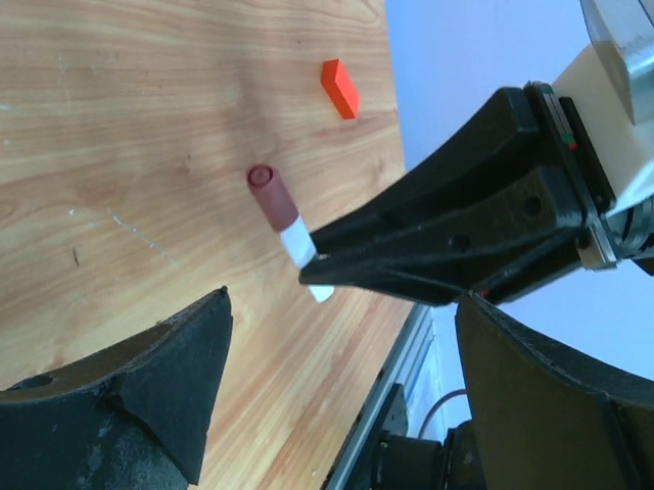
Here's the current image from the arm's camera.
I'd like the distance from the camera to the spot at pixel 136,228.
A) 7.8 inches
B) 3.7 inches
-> A
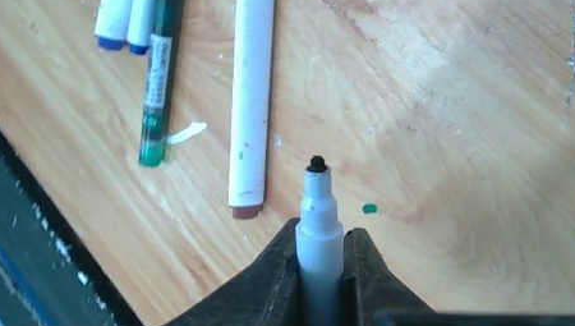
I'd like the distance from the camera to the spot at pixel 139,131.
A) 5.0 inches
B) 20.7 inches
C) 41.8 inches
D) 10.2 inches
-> D
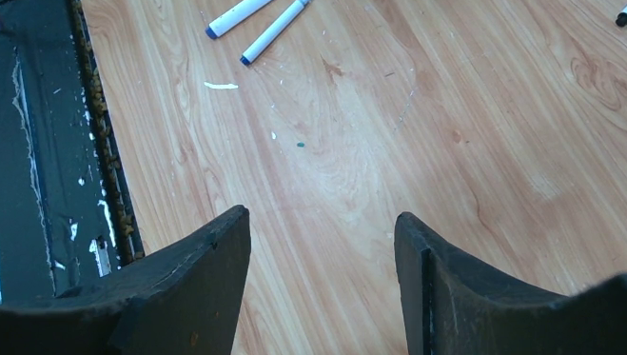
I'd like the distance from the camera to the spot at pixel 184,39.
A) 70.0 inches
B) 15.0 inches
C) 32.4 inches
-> B
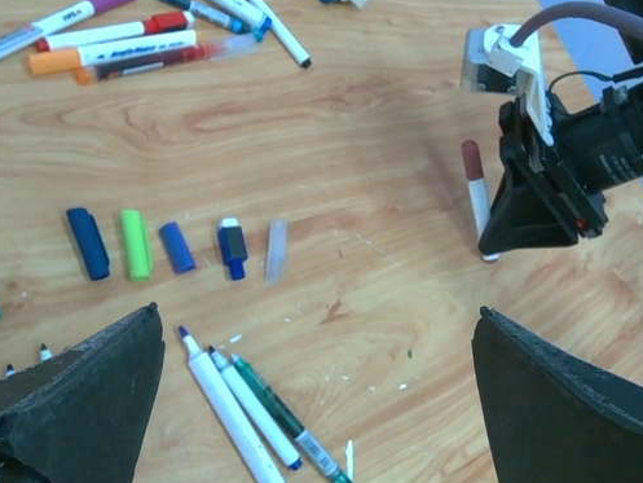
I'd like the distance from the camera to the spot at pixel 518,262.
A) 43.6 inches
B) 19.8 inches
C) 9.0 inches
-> B
